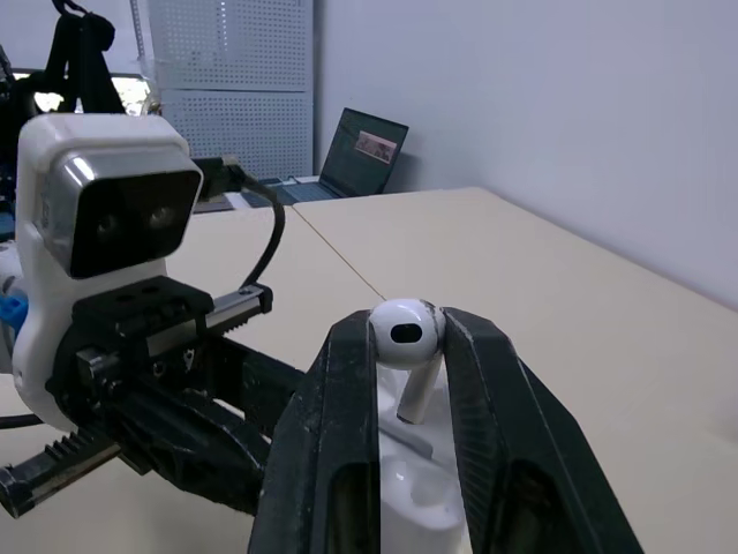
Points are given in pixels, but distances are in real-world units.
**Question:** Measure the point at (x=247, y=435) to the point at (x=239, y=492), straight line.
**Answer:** 13 mm

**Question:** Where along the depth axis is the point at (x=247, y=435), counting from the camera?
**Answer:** 111 mm

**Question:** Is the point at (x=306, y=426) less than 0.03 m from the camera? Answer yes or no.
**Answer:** No

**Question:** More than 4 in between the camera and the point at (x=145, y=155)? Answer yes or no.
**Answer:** Yes

